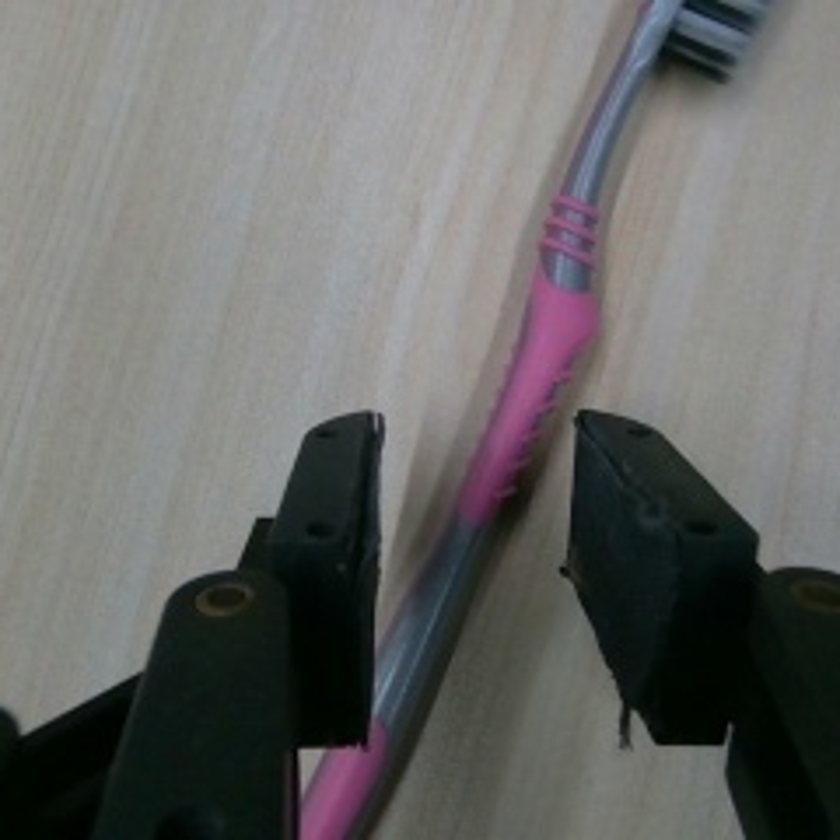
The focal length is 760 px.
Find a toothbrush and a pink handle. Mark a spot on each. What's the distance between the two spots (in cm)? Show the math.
Toothbrush: pixel (407, 670), depth: about 12.1 cm
Pink handle: pixel (561, 316), depth: about 11.8 cm
Offset in the image plane: about 6.1 cm
Depth offset = 12.1 - 11.8 = 0.3 cm
Straight-line distance = sqrt(offset in the image plane^2 + depth offset^2) = sqrt(6.1^2 + 0.3^2) = 6.1 cm
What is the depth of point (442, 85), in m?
0.130
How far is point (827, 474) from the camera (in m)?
0.116
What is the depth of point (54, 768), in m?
0.062
